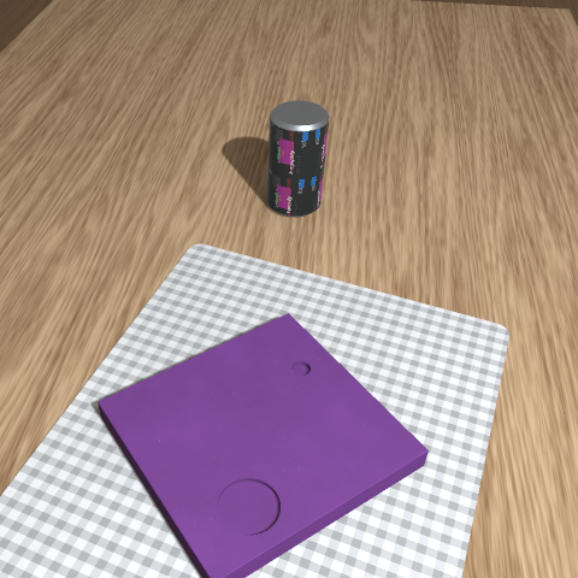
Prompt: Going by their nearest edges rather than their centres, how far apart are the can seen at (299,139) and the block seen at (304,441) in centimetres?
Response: about 19 centimeters

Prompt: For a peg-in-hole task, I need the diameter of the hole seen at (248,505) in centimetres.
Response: about 5 centimeters

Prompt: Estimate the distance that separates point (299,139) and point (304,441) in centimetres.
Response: about 35 centimeters

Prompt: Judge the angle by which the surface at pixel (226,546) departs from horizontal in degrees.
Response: about 0 degrees

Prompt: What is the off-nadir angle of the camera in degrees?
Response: about 48 degrees

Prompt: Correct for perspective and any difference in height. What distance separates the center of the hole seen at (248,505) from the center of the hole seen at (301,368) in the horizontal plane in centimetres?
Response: about 15 centimeters

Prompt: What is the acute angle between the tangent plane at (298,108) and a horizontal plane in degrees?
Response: about 0 degrees

